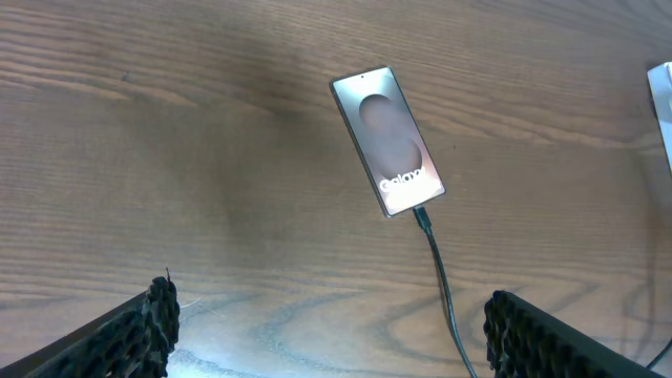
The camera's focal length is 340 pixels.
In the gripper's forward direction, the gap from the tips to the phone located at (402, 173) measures 27.3 cm.
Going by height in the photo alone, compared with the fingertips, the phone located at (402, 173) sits higher.
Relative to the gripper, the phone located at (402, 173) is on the right.
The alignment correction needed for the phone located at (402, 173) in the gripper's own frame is 6.9 cm right and 7.7 cm down.
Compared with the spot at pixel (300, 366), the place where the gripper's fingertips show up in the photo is higher.
